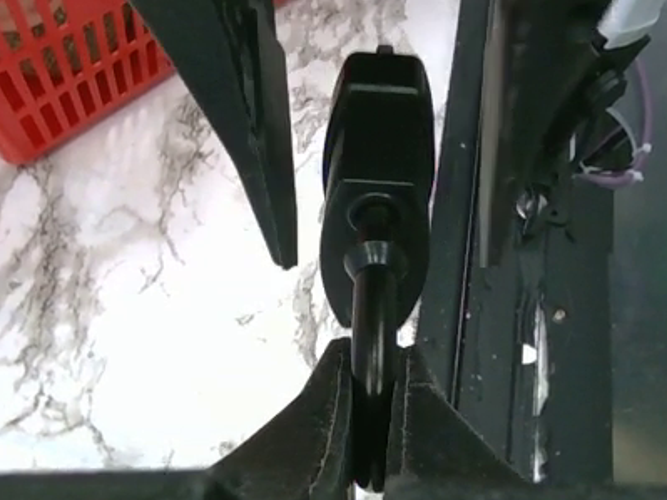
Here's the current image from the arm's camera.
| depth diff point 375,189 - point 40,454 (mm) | -273 |
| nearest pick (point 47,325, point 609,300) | point 47,325 |
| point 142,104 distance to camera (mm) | 535 |
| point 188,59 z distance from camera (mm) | 142 |
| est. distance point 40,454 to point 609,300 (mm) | 427 |
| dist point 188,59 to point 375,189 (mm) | 47 |
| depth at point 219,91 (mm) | 148 |
